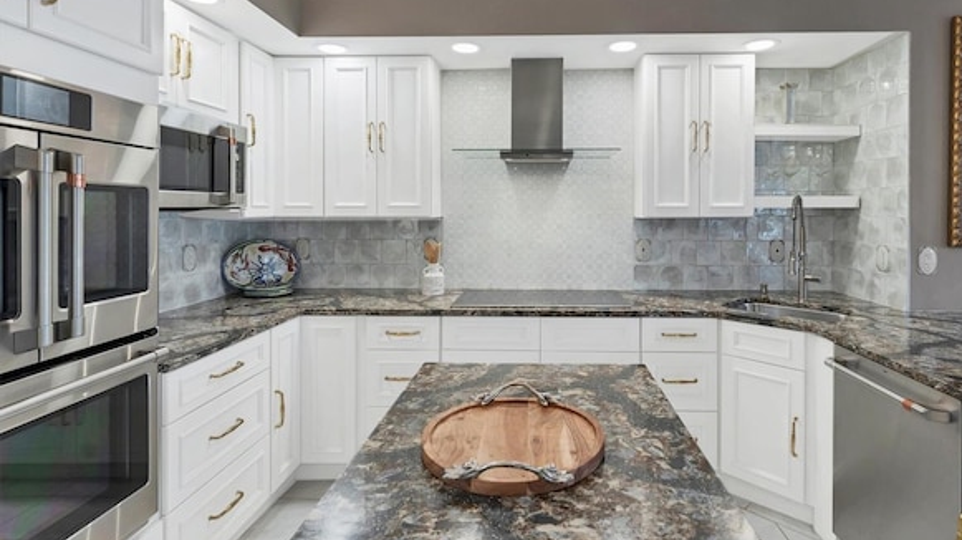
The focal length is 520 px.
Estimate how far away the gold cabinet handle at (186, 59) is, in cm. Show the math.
Edges: (188, 40), (186, 80)
True span ≈ 16.3 cm
Span in pixels = √((188 - 186)² + (80 - 40)²) = 40 px
Distance = focal length · true span / span in pixels = 520 · 16.3 / 40 = 211.9 cm
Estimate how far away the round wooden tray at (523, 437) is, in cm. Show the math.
Edges: (420, 438), (605, 437)
True span ≈ 35.3 cm
Span in pixels = √((605 - 420)² + (438 - 437)²) = 185 px
Distance = focal length · true span / span in pixels = 520 · 35.3 / 185 = 99.2 cm
